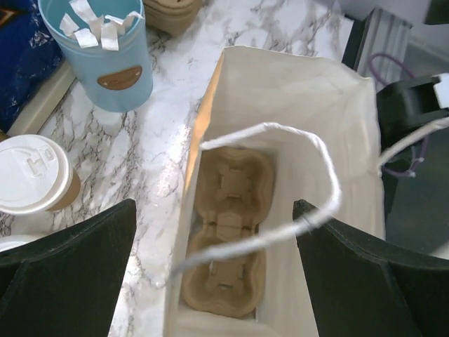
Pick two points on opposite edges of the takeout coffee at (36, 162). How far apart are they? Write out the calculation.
Real size ≈ 8.3 cm
Opposite edges: (36, 135), (36, 212)
Apparent size = 212 - 135 = 77 px
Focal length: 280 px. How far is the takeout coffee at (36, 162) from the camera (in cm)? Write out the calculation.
Distance from the camera = focal length · real size / apparent size = 280 · 8.3 / 77 = 30.2 cm
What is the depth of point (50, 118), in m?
0.404
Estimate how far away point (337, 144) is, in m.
0.224
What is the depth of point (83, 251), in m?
0.093
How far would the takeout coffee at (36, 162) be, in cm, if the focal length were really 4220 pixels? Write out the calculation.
Distance from the camera = focal length · real size / apparent size = 4220 · 8.3 / 77 = 454.9 cm
